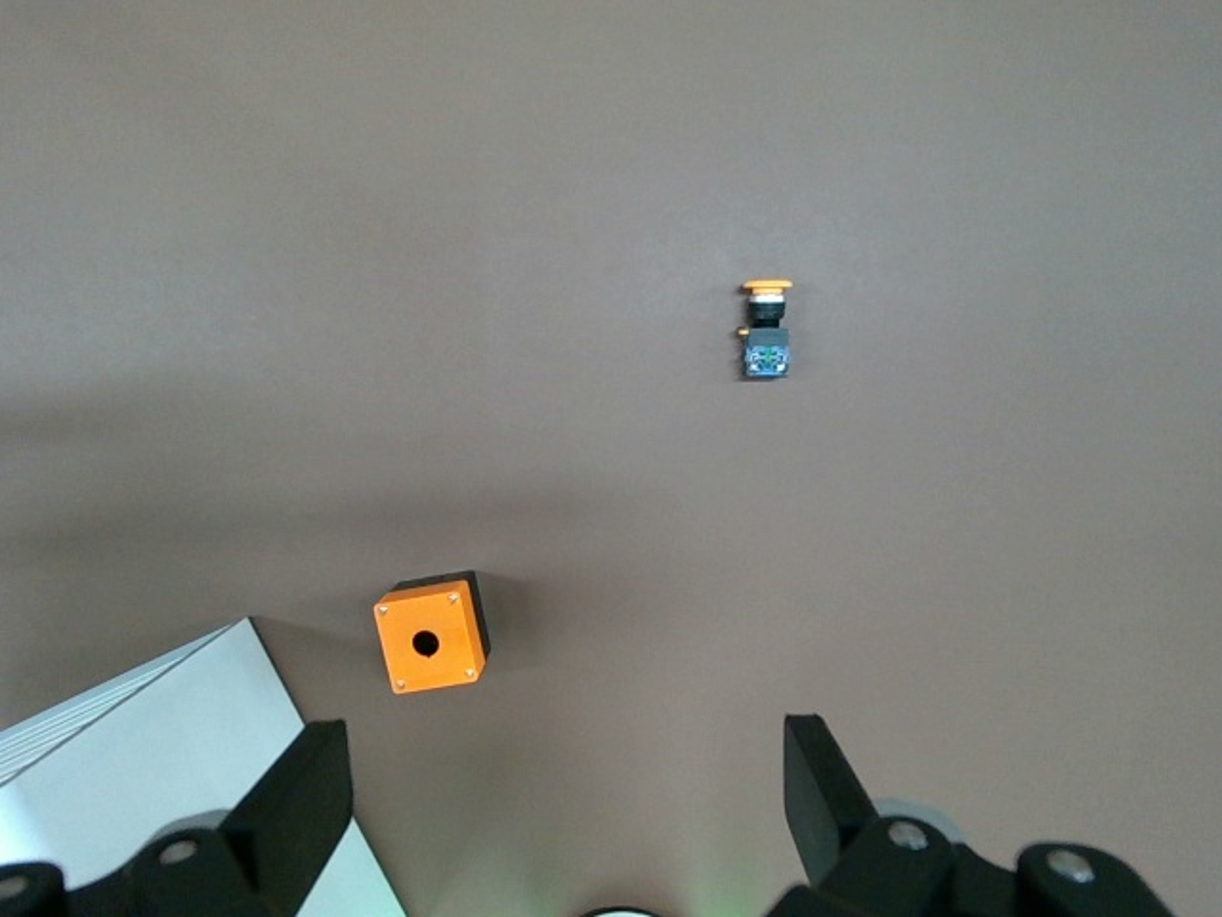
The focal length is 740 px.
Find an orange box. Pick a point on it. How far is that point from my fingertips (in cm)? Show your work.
Where the fingertips would meet: pixel (567, 730), depth ≈ 16.4 cm
Orange box: pixel (430, 619), depth ≈ 58.9 cm
Forward = object depth - fingertip depth = 58.9 - 16.4 = 42.5 cm
Right of the fingertips ≈ -13.7 cm
Down from the fingertips ≈ 6.7 cm
Straight-line distance = √(forward² + right² + down²) = √(42.5² + (-13.7)² + 6.7²) = 45.2 cm
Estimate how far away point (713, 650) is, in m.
0.653
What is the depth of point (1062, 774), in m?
0.662
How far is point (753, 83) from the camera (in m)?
0.585
